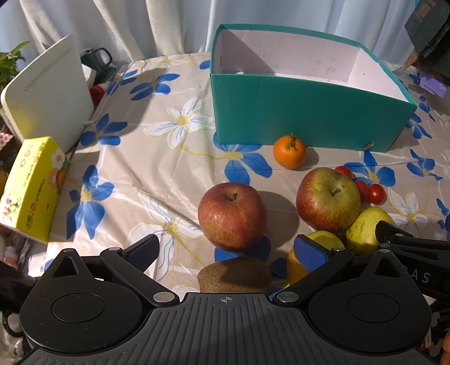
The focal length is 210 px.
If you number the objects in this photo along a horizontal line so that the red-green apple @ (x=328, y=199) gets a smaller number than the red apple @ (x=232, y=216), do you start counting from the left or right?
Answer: right
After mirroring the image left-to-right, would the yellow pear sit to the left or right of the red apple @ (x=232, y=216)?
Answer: left
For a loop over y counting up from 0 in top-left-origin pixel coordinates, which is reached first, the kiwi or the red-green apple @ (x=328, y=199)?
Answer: the red-green apple
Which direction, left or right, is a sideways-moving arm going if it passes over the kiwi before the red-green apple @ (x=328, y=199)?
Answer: right
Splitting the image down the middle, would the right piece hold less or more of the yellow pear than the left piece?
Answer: more
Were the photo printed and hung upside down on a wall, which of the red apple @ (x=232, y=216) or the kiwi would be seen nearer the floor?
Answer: the red apple
